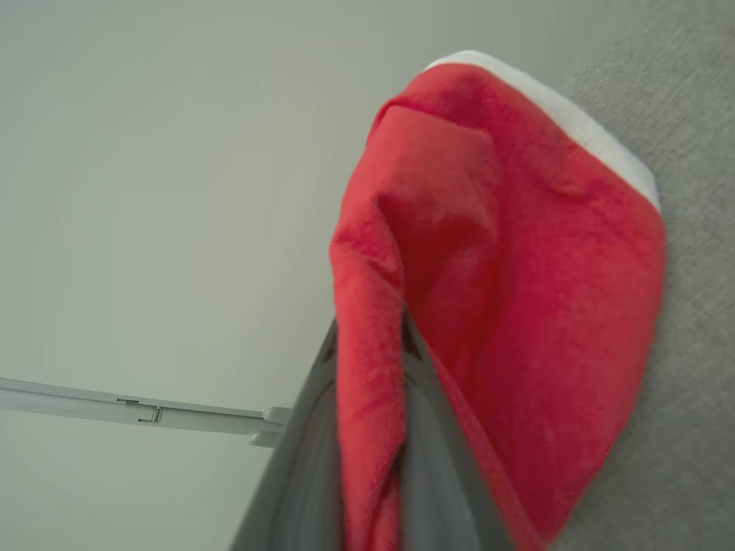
the point at [110, 231] z distance from camera	433mm
the point at [53, 210] depth	398mm
depth reading for the point at [261, 303]	574mm
the point at [308, 154] depth estimate	444mm
distance from the point at [53, 210] to the point at [223, 261]	192mm
viewer distance to the point at [223, 261]	506mm
the point at [25, 270] depth (from camera)	431mm
